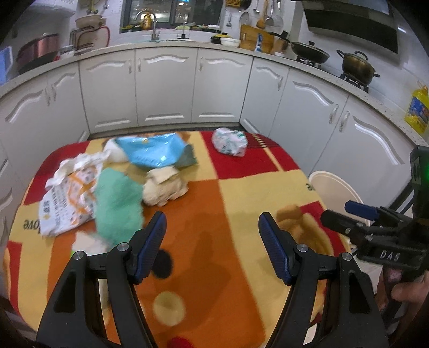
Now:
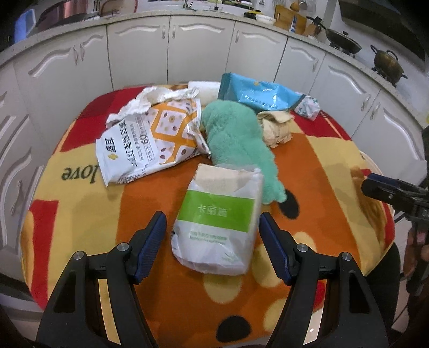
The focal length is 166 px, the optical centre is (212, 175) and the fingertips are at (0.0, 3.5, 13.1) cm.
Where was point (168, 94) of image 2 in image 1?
[78, 164]
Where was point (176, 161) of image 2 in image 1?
[78, 224]
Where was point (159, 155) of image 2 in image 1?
[71, 217]
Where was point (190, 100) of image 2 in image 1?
[94, 167]
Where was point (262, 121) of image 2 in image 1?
[145, 182]
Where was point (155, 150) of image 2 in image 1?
[70, 212]
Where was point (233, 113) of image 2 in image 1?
[104, 186]
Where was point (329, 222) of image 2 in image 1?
[214, 284]
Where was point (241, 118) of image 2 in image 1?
[110, 189]
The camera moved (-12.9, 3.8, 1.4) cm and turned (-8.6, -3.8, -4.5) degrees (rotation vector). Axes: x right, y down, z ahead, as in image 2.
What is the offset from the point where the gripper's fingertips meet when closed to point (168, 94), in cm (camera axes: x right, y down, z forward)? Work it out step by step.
Same point in image 1: (78, 164)
Lens distortion: too large to triangulate
Depth by eye ≈ 17.7 cm
Right of the camera ≈ -5.2 cm
Down from the camera ≈ -9.7 cm
From the fingertips = (right, down, depth) - fingertips = (-5.2, -9.7, 17.7) - (0.0, 3.5, 13.1) = (-5.2, -13.2, 4.6) cm
Would the fingertips close on that exact spot? no
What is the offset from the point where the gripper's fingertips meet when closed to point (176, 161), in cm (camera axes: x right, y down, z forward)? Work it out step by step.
Same point in image 1: (78, 224)
Lens distortion: too large to triangulate
Depth by eye ≈ 15.7 cm
Right of the camera = (x - centre x) * depth / focal length = (176 - 212) * 15.7 / 166 = -3.4 cm
Down from the camera = (y - centre y) * depth / focal length = (161 - 175) * 15.7 / 166 = -1.3 cm
From the fingertips = (right, down, depth) - fingertips = (-3.4, -1.3, 15.7) - (0.0, 3.5, 13.1) = (-3.4, -4.8, 2.6) cm
Would the fingertips close on that exact spot? no
